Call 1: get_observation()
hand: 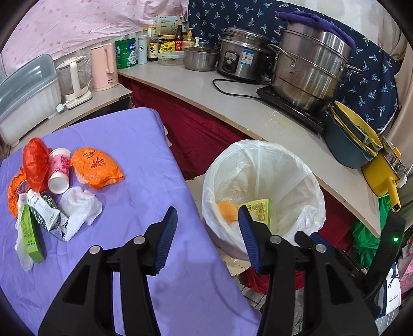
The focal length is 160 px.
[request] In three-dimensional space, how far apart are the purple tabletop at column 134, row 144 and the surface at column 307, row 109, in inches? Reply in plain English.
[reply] It comes to 22.0 inches.
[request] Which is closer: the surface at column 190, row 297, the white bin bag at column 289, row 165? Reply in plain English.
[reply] The surface at column 190, row 297 is in front.
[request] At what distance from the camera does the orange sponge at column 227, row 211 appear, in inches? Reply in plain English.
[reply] Approximately 14.8 inches.
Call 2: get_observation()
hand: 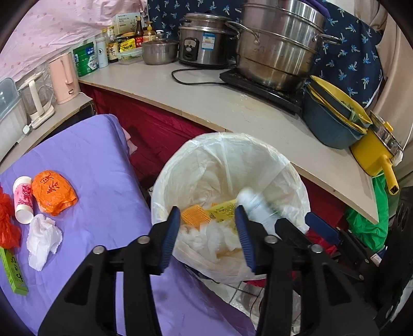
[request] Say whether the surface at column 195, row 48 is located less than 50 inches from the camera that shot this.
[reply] yes
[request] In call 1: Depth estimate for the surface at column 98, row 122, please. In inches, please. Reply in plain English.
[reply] Approximately 15.4 inches.
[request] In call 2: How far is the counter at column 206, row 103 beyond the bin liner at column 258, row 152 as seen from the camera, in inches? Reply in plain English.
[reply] About 3.0 inches.
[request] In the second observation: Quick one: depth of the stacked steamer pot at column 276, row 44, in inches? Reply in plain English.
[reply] 11.8 inches, roughly.
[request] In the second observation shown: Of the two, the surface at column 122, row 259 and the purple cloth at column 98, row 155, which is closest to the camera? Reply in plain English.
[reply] The nearer one is the surface at column 122, row 259.
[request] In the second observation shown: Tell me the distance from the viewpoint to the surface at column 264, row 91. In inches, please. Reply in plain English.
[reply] It's roughly 16.1 inches from the lens.
